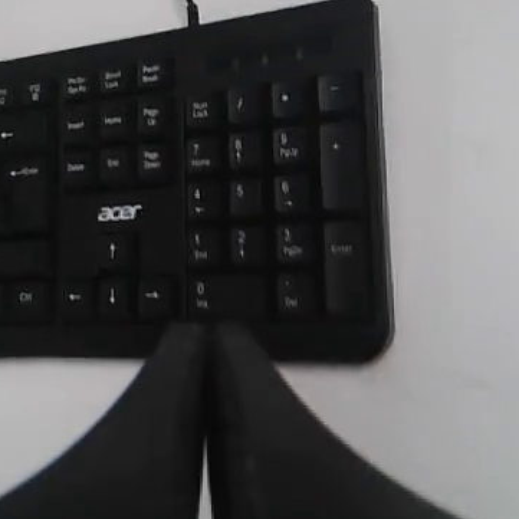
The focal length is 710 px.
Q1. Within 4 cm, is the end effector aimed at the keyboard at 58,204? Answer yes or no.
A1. no

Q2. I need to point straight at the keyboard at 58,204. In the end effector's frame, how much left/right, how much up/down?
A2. left: 0.064 m; down: 0.038 m

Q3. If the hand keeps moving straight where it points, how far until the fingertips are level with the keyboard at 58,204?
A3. 0.209 m

